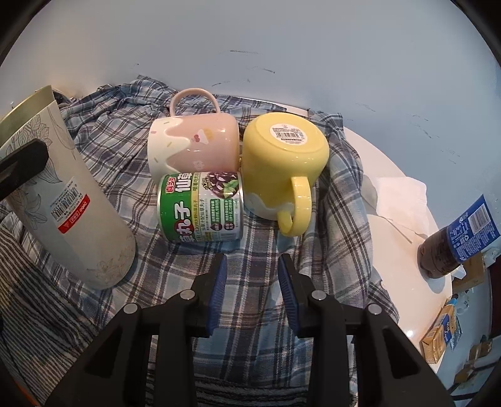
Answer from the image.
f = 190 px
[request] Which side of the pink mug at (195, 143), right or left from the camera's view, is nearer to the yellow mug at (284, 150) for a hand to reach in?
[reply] Right.
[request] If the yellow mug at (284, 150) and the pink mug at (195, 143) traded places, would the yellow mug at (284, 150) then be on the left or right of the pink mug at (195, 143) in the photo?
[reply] Left.
